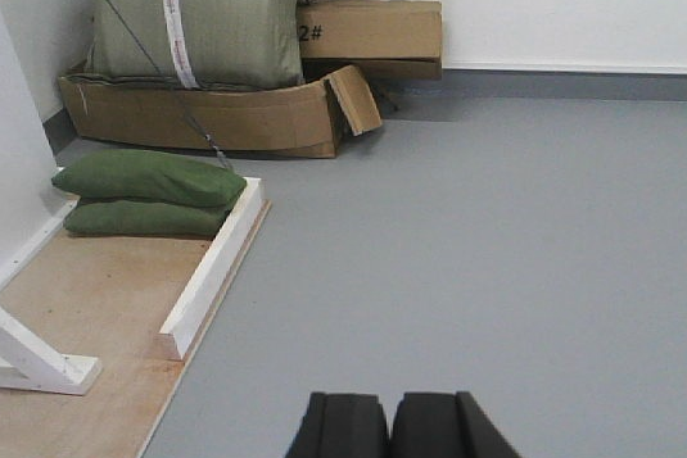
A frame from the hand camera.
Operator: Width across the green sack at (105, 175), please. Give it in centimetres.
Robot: roughly 13.2 centimetres
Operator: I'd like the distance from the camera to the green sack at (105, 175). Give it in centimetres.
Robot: roughly 168.4 centimetres
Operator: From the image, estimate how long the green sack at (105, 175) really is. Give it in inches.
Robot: roughly 18.8 inches
